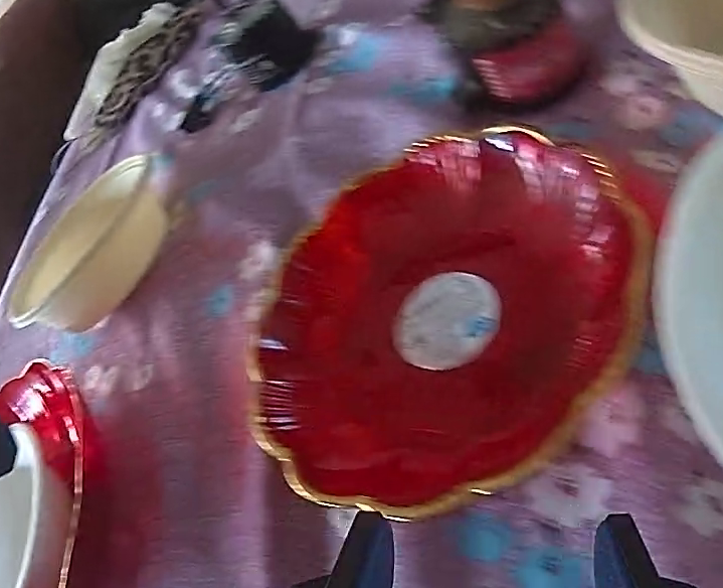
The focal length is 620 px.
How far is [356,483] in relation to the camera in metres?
0.208

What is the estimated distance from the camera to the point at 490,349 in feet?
0.741

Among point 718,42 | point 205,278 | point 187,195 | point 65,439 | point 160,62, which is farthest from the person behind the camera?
point 160,62

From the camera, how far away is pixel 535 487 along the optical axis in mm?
190

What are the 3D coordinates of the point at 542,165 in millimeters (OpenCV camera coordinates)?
(69, -51, 231)

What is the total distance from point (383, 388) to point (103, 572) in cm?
19.1

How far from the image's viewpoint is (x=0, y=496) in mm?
343

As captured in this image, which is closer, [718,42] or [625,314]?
[625,314]

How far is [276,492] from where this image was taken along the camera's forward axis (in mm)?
248

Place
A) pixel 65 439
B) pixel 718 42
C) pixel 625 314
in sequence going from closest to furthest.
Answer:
1. pixel 625 314
2. pixel 718 42
3. pixel 65 439

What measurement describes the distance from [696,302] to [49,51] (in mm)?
1911

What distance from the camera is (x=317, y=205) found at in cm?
32.5

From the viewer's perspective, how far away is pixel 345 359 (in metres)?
0.263

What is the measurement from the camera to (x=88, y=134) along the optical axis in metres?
0.628

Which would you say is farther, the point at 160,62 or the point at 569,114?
the point at 160,62

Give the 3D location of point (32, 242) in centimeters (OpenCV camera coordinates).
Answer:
(-35.5, -6.3, 59.5)

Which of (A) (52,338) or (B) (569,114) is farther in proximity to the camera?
(A) (52,338)

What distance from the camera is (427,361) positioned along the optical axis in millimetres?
239

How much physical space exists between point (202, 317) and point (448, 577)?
20.8 centimetres

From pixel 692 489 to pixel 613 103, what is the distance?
0.579 ft

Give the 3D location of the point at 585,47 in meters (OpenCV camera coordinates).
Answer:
(0.107, -0.128, 0.283)

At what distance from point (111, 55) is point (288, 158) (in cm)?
42.6

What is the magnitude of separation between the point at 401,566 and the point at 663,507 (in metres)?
0.092
